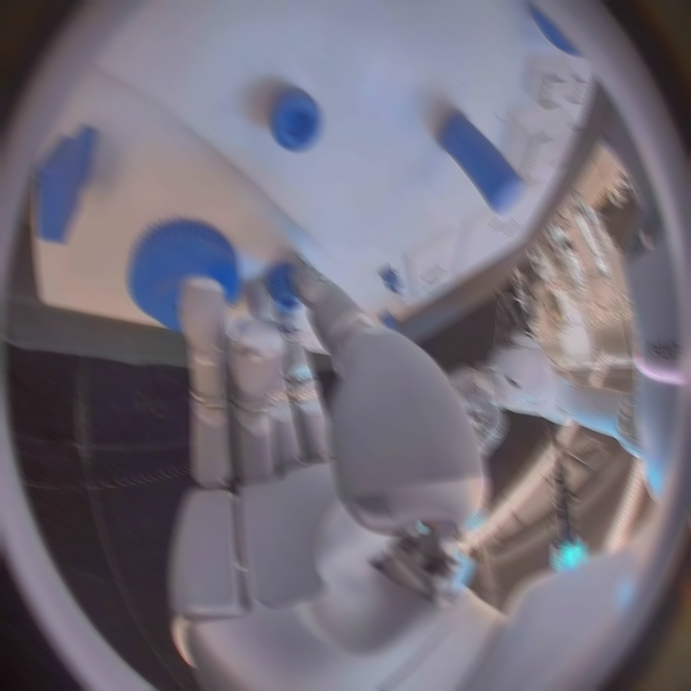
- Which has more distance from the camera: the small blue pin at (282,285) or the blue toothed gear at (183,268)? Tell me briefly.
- It's the small blue pin.
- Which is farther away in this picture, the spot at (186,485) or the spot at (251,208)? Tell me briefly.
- I think the spot at (186,485).
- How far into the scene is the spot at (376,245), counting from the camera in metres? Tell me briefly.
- Depth: 0.135 m.
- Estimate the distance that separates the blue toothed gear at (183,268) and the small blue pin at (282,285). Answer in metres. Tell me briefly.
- Best guess: 0.059 m.
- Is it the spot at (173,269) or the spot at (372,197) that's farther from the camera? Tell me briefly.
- The spot at (372,197), it's more distant.
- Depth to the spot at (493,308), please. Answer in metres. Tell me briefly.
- I'd say 0.614 m.
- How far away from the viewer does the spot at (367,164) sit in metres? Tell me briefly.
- 0.074 m from the camera.
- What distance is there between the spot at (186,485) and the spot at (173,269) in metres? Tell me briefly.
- 0.658 m
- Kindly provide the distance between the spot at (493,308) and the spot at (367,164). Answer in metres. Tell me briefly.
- Somewhere around 0.803 m.
